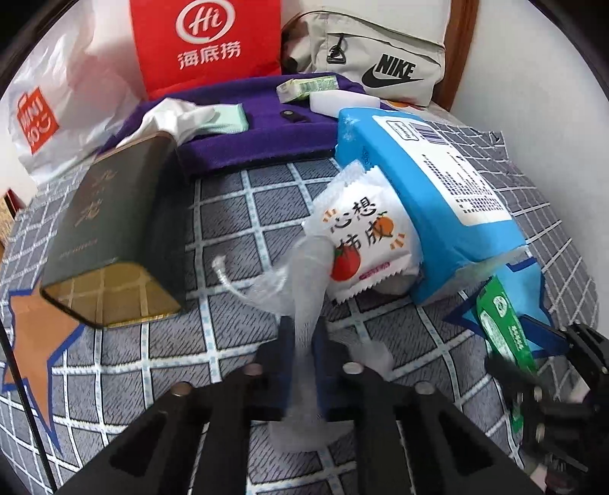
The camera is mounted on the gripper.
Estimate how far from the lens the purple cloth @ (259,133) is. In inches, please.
It's roughly 6.5 in from the lens.
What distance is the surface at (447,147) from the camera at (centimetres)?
I'd estimate 13.6 cm.
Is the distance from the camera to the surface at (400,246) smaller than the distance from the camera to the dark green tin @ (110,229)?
No
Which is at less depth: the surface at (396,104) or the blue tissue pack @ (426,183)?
That's the blue tissue pack @ (426,183).
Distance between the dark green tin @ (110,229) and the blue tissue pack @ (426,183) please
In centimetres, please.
Just about 15.9 cm.
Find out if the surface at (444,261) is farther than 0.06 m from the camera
Yes
